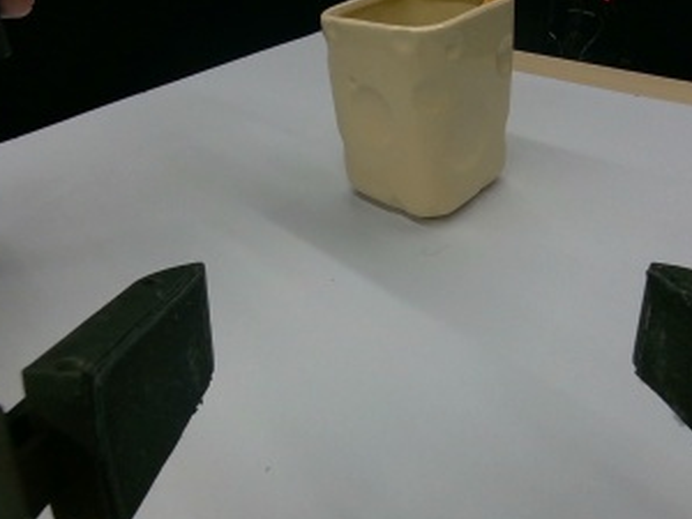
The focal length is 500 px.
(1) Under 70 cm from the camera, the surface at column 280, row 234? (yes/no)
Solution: Yes
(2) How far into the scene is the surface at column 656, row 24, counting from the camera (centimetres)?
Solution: 154.3 cm
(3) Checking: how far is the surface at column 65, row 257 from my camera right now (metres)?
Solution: 0.317 m
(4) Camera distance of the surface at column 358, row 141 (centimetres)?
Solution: 28.3 cm
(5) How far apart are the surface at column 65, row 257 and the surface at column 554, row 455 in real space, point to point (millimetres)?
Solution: 293 mm
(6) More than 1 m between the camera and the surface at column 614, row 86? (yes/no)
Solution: No
